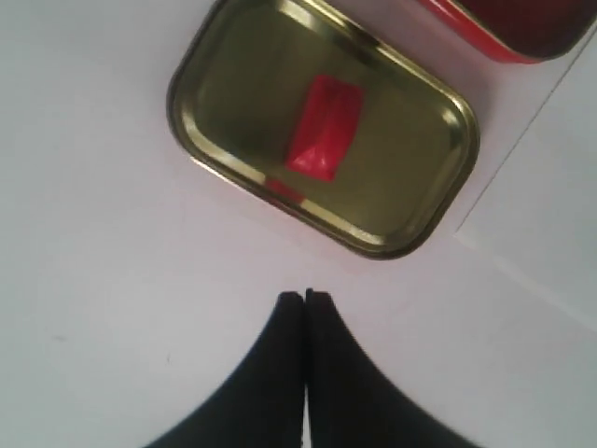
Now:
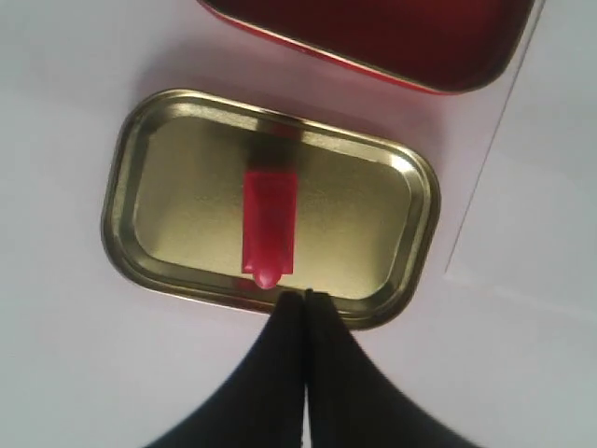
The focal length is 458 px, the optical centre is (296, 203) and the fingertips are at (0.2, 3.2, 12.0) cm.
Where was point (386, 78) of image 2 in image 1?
[467, 26]
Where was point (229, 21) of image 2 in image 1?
out of view
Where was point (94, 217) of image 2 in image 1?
[165, 77]
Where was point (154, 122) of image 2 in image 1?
[243, 4]
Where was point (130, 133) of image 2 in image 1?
[220, 6]
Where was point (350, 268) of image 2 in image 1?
[378, 200]
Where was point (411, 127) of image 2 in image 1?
[467, 86]
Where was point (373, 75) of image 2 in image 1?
[455, 20]
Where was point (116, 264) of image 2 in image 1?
[173, 128]
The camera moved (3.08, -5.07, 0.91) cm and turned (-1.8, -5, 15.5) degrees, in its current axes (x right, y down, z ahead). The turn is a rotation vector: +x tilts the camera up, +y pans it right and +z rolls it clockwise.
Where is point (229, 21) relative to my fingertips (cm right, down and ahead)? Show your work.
Same point in image 1: out of view, so can't triangulate
Estimated depth ≈ 17.1 cm
Right of the camera = (x − centre x) × depth / focal length = (229 − 296) × 17.1 / 458 = -2.5 cm
Down from the camera = (y − centre y) × depth / focal length = (21 − 203) × 17.1 / 458 = -6.8 cm
From the fingertips = (right, down, depth) − fingertips = (-2.5, -6.8, 17.1) − (0.2, 3.2, 12.0) = (-2.7, -10.0, 5.1) cm
Between the fingers? no
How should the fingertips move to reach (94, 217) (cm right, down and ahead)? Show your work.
Same point in image 1: (165, 77)
Lens distortion: small
Without the rotation = (165, 77) rotated by (1.8, 5, -15.5) degrees = (176, 99)
Parallax in y = 99 − 217 = -118 px
Pixels from centre = 99 − 203 = -104 px
Depth = (focal length × move down − pixels from centre × move ahead) / parallax = (458 × (-5.07) − (-104) × 0.91) / (-118) = (-2322.06 − (-94.64)) / (-118) = -2227.42 / (-118) = 18.9 cm
Right of the camera = (x − centre x) × depth / focal length = (94 − 296) × 18.9 / 458 = -8.3 cm
Down from the camera = (y − centre y) × depth / focal length = (217 − 203) × 18.9 / 458 = 0.6 cm
From the fingertips = (right, down, depth) − fingertips = (-8.3, 0.6, 18.9) − (0.2, 3.2, 12.0) = (-8.5, -2.6, 6.9) cm
Between the fingers? no
